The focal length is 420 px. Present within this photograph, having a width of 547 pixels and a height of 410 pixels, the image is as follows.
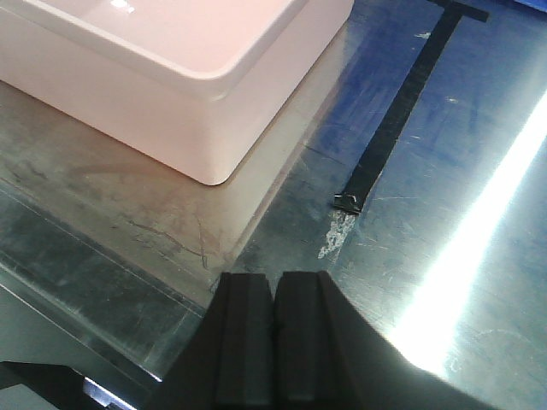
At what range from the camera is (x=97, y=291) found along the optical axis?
0.718 ft

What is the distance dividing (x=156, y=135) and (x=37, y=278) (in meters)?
0.097

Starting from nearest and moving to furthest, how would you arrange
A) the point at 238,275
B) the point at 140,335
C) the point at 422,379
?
1. the point at 422,379
2. the point at 238,275
3. the point at 140,335

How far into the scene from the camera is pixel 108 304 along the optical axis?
0.216 m

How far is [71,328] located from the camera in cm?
21.1

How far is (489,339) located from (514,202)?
3.83 inches

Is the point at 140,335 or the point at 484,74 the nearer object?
the point at 140,335

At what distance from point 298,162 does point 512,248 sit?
0.138m

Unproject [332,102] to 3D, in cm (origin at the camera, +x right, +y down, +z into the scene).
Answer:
(4.5, -6.7, 31.5)

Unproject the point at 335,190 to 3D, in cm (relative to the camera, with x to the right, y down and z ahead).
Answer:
(4.0, 0.0, 26.9)

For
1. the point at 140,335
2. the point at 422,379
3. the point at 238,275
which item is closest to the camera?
the point at 422,379

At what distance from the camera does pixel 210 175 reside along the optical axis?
25.1 centimetres

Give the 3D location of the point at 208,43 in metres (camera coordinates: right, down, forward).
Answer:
(-0.050, -0.116, 0.334)

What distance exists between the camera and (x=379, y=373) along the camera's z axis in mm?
68

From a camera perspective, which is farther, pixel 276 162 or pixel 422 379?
pixel 276 162

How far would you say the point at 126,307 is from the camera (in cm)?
21.6

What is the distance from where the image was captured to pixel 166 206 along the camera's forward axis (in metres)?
0.253

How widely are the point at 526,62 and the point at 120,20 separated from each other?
0.338 meters

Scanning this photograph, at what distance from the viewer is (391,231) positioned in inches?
10.00

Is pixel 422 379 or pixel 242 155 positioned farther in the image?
pixel 242 155

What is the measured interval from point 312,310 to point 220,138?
0.480 ft

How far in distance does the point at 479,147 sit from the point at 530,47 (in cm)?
14.4

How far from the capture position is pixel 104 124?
26.5 cm
